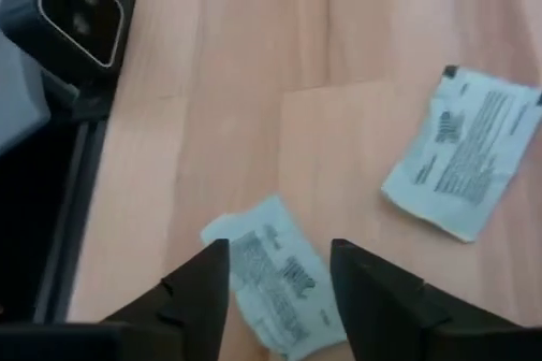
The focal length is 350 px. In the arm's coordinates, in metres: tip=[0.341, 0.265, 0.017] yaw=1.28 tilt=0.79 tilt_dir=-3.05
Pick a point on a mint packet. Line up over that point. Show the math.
Mint packet: pixel (278, 271)
Going straight down, the gripper lands at: (293, 262)
Offset right in the image ≈ -0.005 m
Offset up in the image ≈ -0.003 m
Image right, in the arm's axes = (cos(yaw), sin(yaw)) = (cos(1.28), sin(1.28)) = (0.287, 0.958)
Image up, in the arm's axes = (-sin(yaw), cos(yaw)) = (-0.958, 0.287)
Move = offset right * image right + offset up * image up = -0.005 * (0.287, 0.958) + (-0.003) * (-0.958, 0.287) = (0.001, -0.006) m
New position = tip + move = (0.341, 0.265) + (0.001, -0.006) = (0.342, 0.259) m
Length of the move = sqrt(0.001^2 + (-0.006)^2) = 0.006 m
Lined up to begin with (within 0.02 m)? 0.006 < 0.02, so yes
